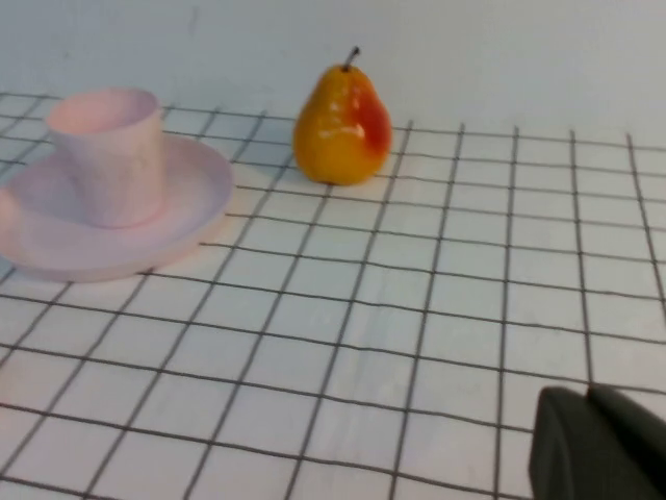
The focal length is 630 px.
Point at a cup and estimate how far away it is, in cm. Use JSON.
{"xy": [107, 145], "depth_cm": 41.2}
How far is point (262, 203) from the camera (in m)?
0.492
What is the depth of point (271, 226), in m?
0.469
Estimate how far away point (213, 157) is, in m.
0.514
